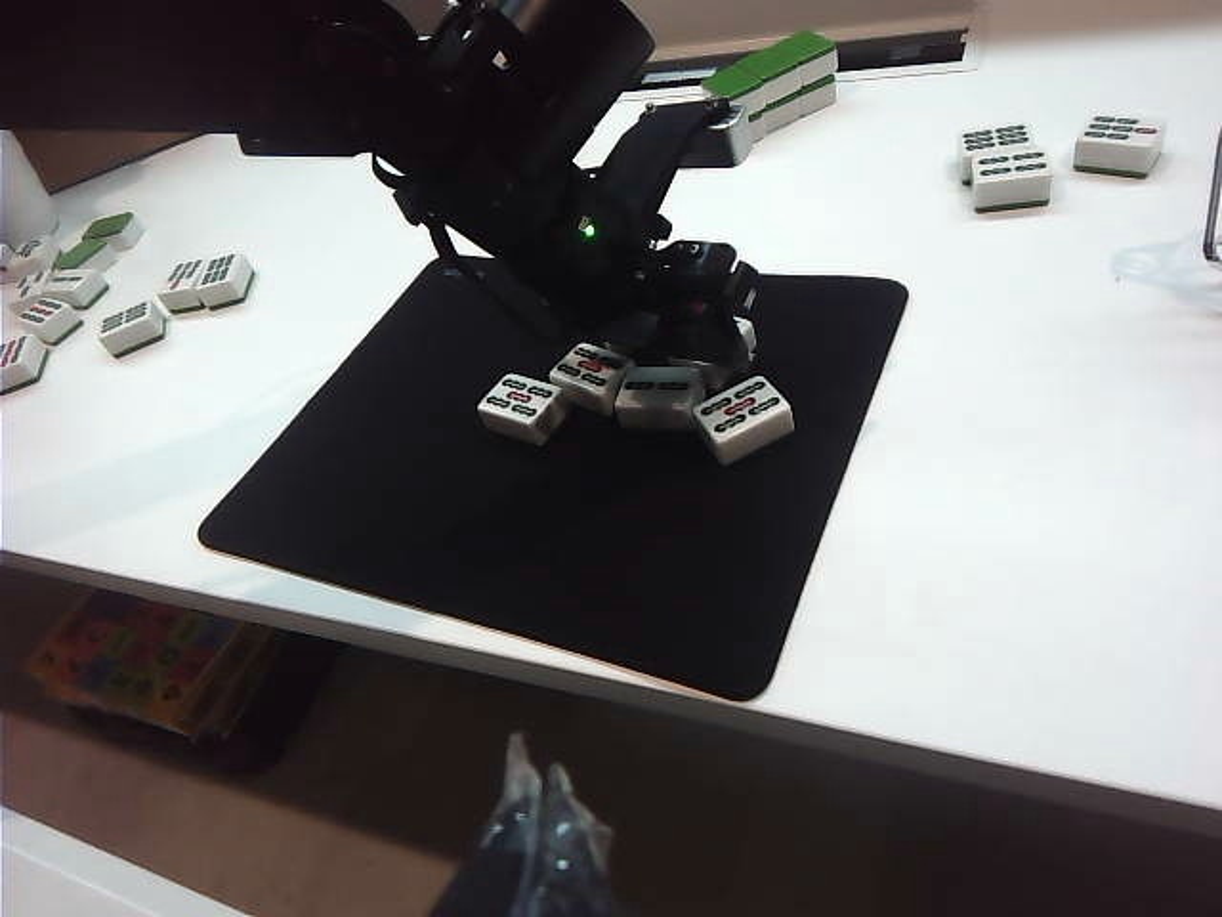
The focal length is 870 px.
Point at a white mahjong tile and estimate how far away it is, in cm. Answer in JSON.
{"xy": [524, 409], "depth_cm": 49.9}
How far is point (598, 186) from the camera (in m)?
0.41
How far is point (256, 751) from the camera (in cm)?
131.4
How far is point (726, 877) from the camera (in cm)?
109.7
